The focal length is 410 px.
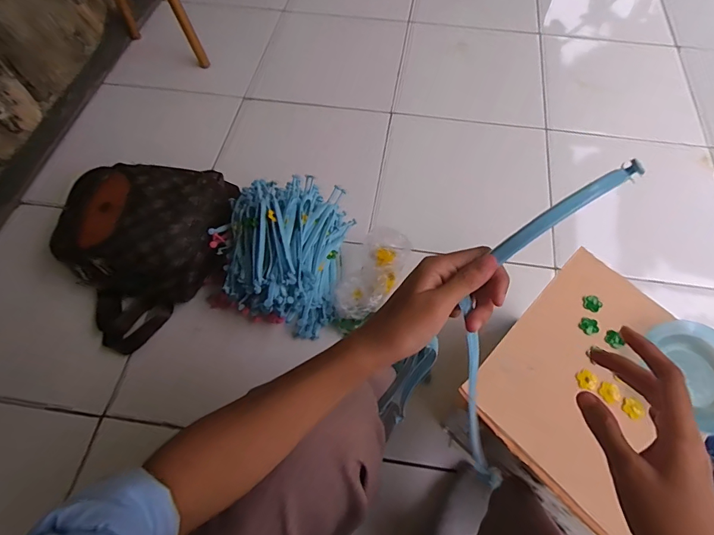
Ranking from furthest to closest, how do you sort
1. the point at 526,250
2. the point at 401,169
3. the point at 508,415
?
1. the point at 401,169
2. the point at 526,250
3. the point at 508,415

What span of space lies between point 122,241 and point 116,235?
0.050 ft

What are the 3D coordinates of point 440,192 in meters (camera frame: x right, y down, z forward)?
(0.201, -0.182, 0.964)

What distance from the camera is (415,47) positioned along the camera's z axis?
3.753ft

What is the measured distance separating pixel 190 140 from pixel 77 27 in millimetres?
405

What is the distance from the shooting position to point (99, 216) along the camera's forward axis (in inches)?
29.71

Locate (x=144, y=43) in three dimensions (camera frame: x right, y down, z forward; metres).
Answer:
(-0.574, -0.615, 1.142)

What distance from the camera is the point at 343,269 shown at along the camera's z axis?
830 millimetres

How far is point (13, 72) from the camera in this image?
903mm

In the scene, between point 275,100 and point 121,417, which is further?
point 275,100

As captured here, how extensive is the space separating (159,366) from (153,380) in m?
0.025

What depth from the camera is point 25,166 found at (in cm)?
93.1

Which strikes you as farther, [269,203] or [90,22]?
[90,22]

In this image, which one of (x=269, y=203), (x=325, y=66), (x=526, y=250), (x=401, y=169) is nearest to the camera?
(x=269, y=203)

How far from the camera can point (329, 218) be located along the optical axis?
0.774 meters

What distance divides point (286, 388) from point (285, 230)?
0.441 metres

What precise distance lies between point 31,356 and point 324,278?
2.064 feet

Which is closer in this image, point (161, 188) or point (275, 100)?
point (161, 188)

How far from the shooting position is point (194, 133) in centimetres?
98.2

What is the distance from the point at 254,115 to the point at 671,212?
1062 mm

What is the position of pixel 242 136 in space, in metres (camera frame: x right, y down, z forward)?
(-0.274, -0.323, 1.015)

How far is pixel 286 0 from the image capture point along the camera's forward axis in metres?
1.261

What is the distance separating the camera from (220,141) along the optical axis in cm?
100.1
